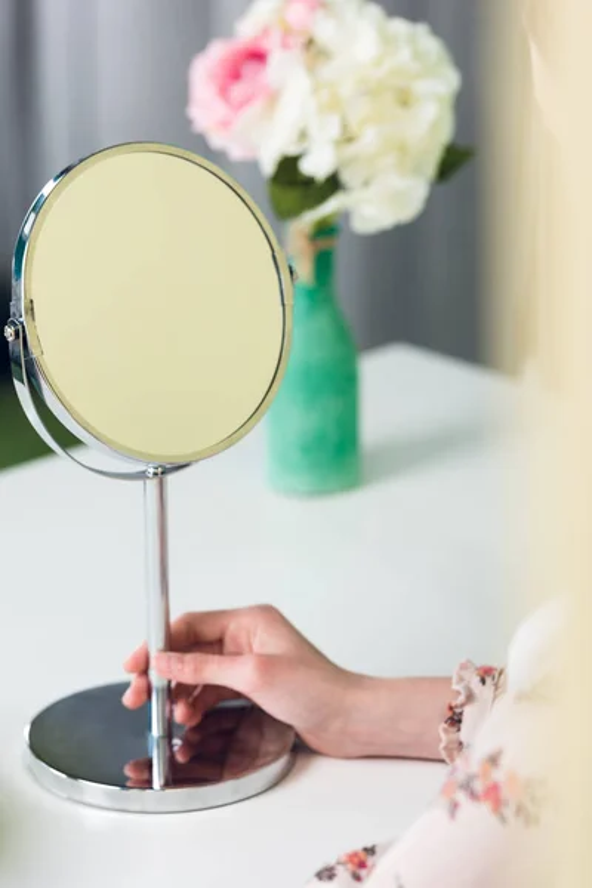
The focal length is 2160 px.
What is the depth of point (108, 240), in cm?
109.7
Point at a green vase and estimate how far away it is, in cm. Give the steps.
Location: (315, 385)
Edges: (313, 492), (321, 228)
Apparent span = √((321 - 313)² + (492 - 228)²) = 264 px
Physical span ≈ 19.1 cm
Depth = focal length · physical span / apparent span = 2160 · 19.1 / 264 = 156.3 cm
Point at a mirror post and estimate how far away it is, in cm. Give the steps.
Location: (159, 622)
Edges: (156, 468), (162, 788)
Apparent span = √((162 - 156)² + (788 - 468)²) = 320 px
Physical span ≈ 17.2 cm
Depth = focal length · physical span / apparent span = 2160 · 17.2 / 320 = 116.1 cm
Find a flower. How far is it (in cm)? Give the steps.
Location: (381, 116)
Edges: (378, 228), (381, 9)
Apparent span = √((381 - 378)² + (228 - 9)²) = 219 px
Physical span ≈ 15.0 cm
Depth = focal length · physical span / apparent span = 2160 · 15.0 / 219 = 147.9 cm
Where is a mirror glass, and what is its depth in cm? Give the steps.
Location: (156, 304)
Edges: (117, 147), (194, 461)
Apparent span = √((194 - 117)² + (461 - 147)²) = 323 px
Physical span ≈ 16.6 cm
Depth = focal length · physical span / apparent span = 2160 · 16.6 / 323 = 111.0 cm
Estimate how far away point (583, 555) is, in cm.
66.2
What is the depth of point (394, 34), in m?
1.492
